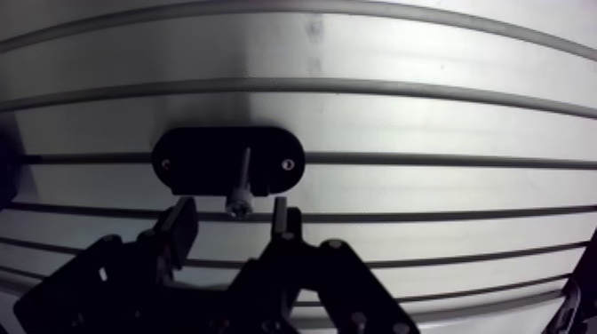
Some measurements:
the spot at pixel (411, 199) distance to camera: 0.245 m.
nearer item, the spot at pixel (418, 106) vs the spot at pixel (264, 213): The spot at pixel (418, 106).
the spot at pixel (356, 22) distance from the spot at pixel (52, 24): 0.207 m.
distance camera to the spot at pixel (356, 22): 0.185 m.
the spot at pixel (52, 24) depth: 0.177 m.
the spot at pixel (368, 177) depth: 0.237 m.
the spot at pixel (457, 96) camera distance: 0.211 m.
